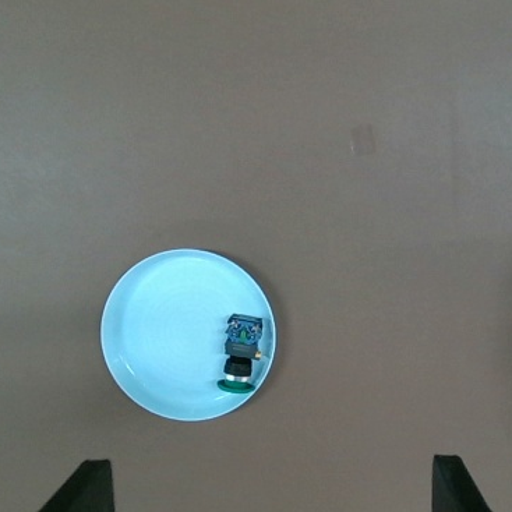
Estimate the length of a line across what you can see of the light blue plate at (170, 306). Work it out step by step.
Real size ~ 18.3 cm
Edge pixels: (128, 395), (248, 275)
Size in pixels = sqrt((248 - 128)**2 + (395 - 275)**2) = 170 px
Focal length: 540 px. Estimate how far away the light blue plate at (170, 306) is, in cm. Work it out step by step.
Depth = focal length * real size / size in pixels = 540 * 18.3 / 170 = 58.1 cm
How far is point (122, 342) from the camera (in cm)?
58.3
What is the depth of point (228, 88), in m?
0.558
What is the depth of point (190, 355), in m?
0.585
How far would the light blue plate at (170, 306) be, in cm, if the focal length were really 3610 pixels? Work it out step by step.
Depth = focal length * real size / size in pixels = 3610 * 18.3 / 170 = 388.6 cm
